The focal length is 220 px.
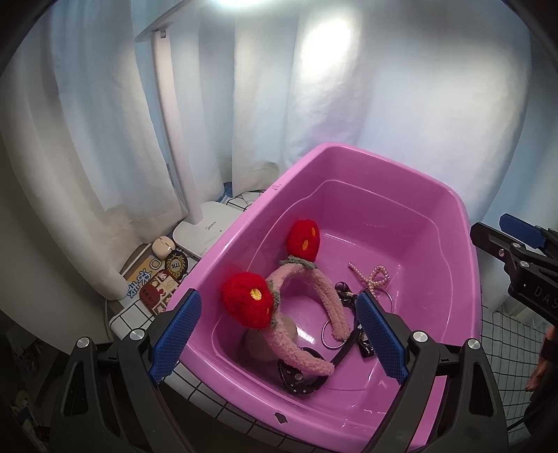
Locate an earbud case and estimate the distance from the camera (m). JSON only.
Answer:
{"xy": [162, 246], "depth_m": 0.380}

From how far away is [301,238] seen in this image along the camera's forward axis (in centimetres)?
29.0

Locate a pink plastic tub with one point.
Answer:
(464,223)

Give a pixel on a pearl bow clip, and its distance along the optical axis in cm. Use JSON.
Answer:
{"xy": [375, 274], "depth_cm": 34.6}

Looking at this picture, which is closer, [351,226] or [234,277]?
[234,277]

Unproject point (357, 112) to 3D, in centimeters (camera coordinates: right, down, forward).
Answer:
(12.2, -18.8, 27.9)

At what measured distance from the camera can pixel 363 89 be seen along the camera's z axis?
25.4cm

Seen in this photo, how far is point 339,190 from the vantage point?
358 millimetres

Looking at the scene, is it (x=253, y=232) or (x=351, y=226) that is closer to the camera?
(x=253, y=232)

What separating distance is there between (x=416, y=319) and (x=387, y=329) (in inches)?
9.06

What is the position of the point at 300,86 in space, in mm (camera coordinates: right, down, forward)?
(30, -206, 250)

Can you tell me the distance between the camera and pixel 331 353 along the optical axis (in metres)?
0.27

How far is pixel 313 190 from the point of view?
32.0cm

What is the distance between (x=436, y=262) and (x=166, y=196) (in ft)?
1.52

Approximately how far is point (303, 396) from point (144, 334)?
0.26 m

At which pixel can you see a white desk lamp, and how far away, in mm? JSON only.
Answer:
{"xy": [209, 223], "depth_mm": 424}

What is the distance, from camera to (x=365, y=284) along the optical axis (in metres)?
0.35

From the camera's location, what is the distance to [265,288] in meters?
0.19

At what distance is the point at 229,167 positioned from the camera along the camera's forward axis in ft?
1.58

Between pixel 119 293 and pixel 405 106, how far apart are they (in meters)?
0.60

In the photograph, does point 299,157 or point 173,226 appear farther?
point 173,226
